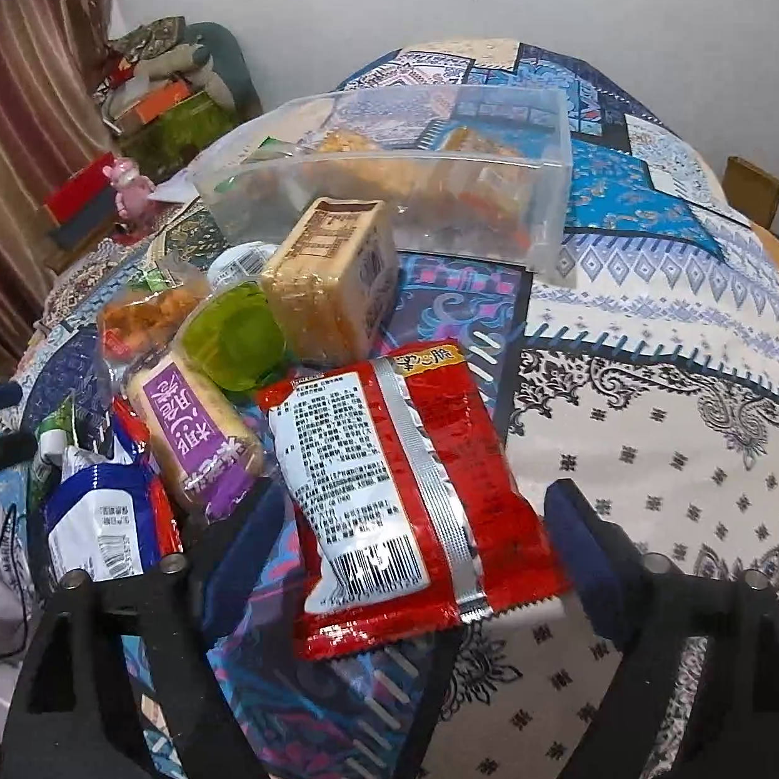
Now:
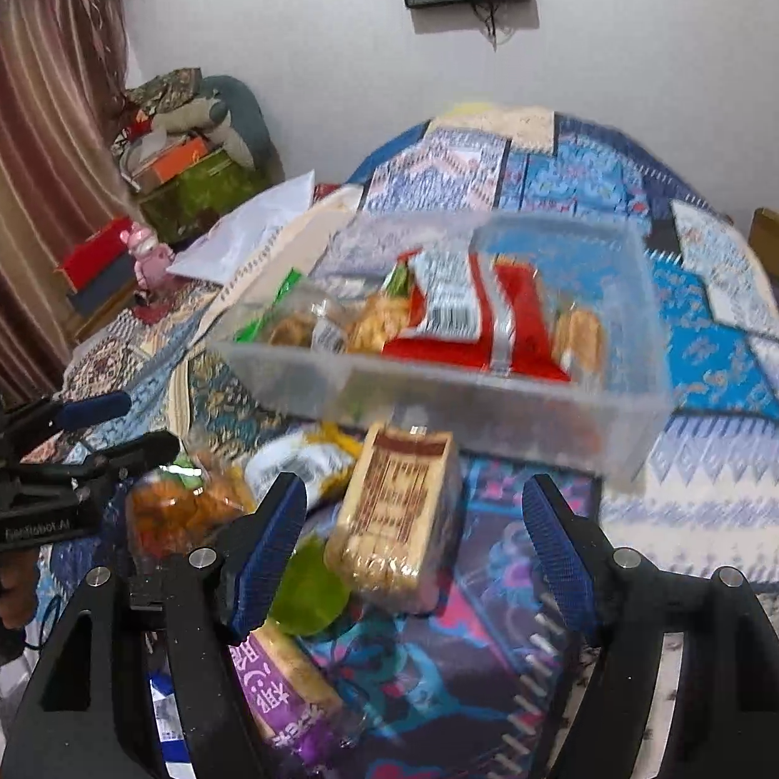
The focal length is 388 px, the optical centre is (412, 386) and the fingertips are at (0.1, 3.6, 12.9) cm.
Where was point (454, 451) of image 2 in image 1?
[386, 219]
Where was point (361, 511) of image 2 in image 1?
[298, 242]
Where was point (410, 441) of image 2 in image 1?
[347, 204]
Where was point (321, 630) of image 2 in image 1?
[249, 385]
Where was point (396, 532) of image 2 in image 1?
[325, 252]
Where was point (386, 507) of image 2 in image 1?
[319, 238]
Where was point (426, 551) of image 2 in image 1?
[349, 266]
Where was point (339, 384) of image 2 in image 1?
[298, 203]
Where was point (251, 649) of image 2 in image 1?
[184, 398]
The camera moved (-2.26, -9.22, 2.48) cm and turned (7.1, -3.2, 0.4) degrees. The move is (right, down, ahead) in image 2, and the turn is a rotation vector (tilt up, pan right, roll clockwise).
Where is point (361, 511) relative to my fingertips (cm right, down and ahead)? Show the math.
Same point in image 1: (298, 242)
Lens distortion: too large to triangulate
Depth ≈ 14.6 cm
Right of the camera ≈ -2.0 cm
Down from the camera ≈ 4.9 cm
From the fingertips = (right, down, depth) − fingertips = (-2.0, 4.9, 14.6) − (0.1, 3.6, 12.9) = (-2.1, 1.3, 1.7) cm
Would closing now pinch that exact spot? maybe
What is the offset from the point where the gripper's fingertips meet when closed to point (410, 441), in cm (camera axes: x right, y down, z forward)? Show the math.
Same point in image 1: (347, 204)
Lens distortion: too large to triangulate
Depth ≈ 16.6 cm
Right of the camera = (x − centre x) × depth / focal length = (410 − 412) × 16.6 / 388 = -0.1 cm
Down from the camera = (y − centre y) × depth / focal length = (441 − 386) × 16.6 / 388 = 2.4 cm
From the fingertips = (right, down, depth) − fingertips = (-0.1, 2.4, 16.6) − (0.1, 3.6, 12.9) = (-0.2, -1.2, 3.7) cm
Would closing now pinch that exact spot? no
